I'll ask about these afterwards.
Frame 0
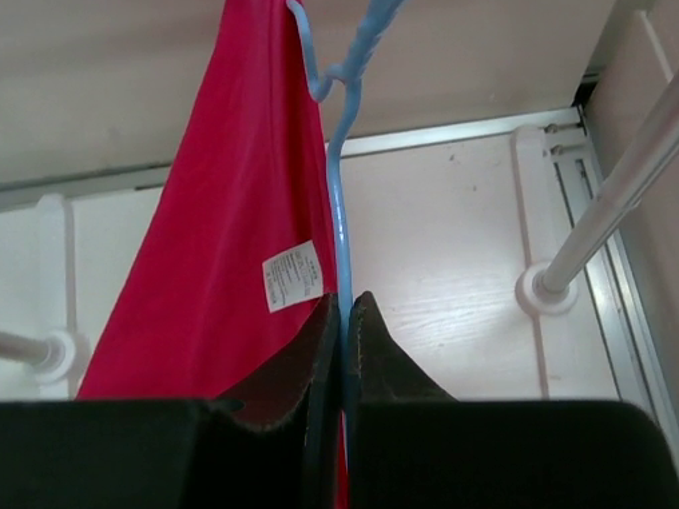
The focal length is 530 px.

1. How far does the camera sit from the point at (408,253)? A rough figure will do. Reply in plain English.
Estimated at 573 mm.
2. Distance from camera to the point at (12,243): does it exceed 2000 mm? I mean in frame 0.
No
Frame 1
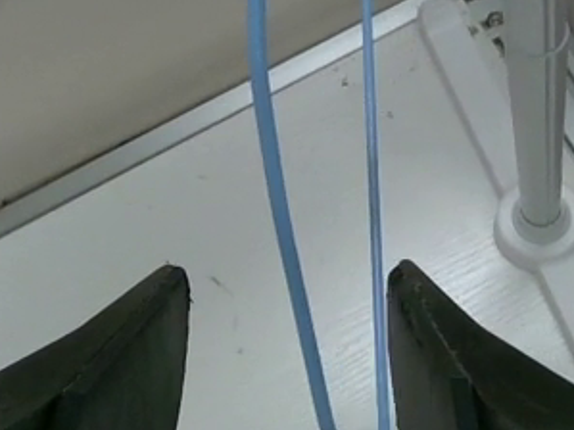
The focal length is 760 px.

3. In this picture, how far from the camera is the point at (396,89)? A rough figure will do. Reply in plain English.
570 mm from the camera.
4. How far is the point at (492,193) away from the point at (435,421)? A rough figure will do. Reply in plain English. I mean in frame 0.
That's roughly 579 mm.
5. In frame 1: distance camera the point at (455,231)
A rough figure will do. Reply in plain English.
It's roughly 522 mm from the lens.
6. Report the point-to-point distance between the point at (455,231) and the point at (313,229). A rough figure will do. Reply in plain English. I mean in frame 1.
Just about 101 mm.
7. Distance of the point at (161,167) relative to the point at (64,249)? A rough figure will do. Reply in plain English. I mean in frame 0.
Roughly 142 mm in a straight line.
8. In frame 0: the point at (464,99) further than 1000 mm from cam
No
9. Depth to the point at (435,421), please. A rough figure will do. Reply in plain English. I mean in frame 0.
That's 33 mm.
